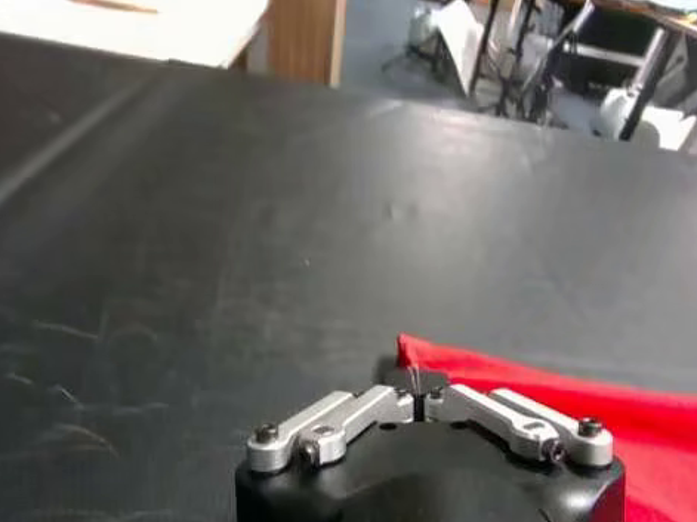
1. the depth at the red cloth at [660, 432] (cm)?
23.1 cm.
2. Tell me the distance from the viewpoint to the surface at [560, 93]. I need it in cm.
It's 334.5 cm away.
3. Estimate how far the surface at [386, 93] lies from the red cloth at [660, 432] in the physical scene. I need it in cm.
Roughly 284.4 cm.
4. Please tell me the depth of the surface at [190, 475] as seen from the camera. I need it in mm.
It's roughly 187 mm from the lens.
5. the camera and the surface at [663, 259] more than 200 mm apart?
yes
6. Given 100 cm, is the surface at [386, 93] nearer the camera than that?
no
